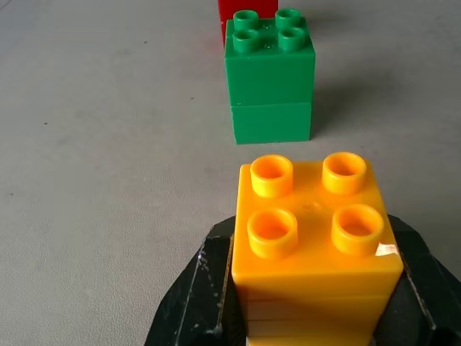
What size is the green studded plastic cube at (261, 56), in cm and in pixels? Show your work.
Actual size ≈ 3.1 cm
Edge pixels: (225, 59), (315, 54)
Apparent size = √((315 - 225)² + (59 - 54)²) = 90 px
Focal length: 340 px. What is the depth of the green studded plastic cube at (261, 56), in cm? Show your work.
Depth = focal length × actual size / apparent size = 340 × 3.1 / 90 = 11.7 cm
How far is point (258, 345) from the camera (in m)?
0.080
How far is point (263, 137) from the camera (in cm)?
14.2
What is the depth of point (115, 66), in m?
0.187
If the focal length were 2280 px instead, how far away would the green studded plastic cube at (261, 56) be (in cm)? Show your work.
Depth = focal length × actual size / apparent size = 2280 × 3.1 / 90 = 78.5 cm
